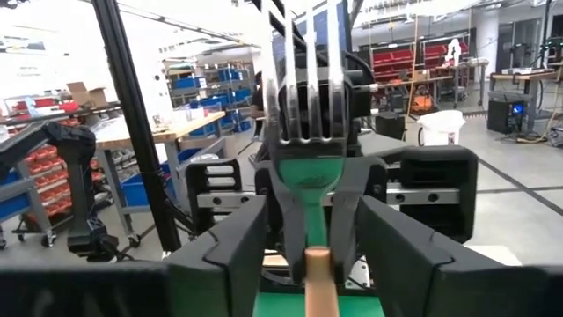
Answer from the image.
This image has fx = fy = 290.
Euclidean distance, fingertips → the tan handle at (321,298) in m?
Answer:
~0.04 m
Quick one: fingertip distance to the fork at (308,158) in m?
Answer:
~0.02 m
